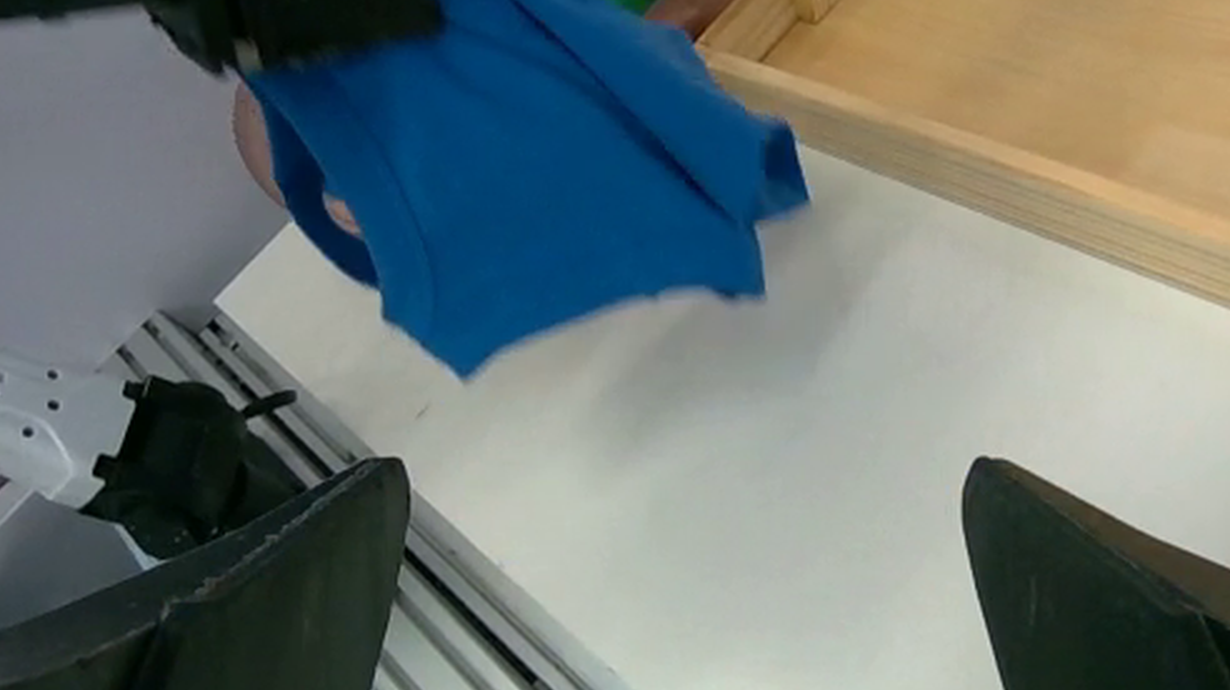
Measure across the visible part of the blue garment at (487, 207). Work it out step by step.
Real size ≈ 16.1 cm
Edges: (400, 326), (630, 15)
Apparent size = √((630 - 400)² + (326 - 15)²) = 387 px
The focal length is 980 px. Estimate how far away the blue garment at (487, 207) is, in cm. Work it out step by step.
Depth = focal length · real size / apparent size = 980 · 16.1 / 387 = 40.8 cm
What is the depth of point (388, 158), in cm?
38.0
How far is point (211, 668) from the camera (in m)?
0.089
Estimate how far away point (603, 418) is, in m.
0.611
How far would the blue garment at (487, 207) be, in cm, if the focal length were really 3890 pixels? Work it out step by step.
Depth = focal length · real size / apparent size = 3890 · 16.1 / 387 = 161.8 cm
